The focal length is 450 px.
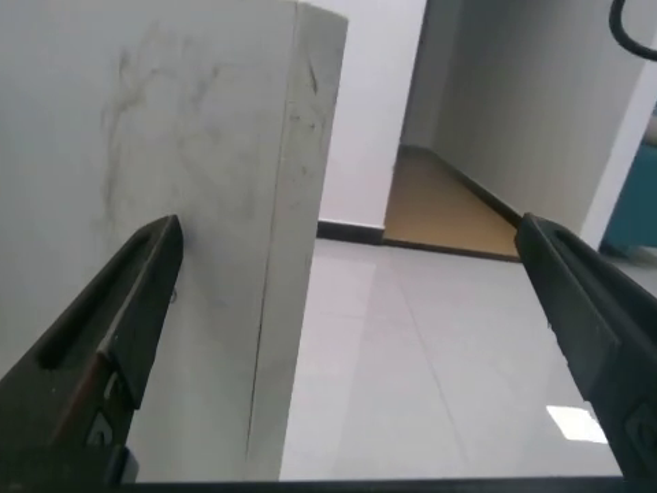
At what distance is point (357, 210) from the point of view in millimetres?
1539

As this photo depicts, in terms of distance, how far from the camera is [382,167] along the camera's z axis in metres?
1.501

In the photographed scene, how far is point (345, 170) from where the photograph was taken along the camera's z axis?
148.8cm

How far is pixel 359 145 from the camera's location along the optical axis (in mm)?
1464

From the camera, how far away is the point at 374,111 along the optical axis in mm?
1426

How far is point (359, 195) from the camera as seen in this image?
1.524 meters

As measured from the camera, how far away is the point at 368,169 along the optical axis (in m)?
1.499

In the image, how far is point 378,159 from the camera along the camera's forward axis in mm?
1489
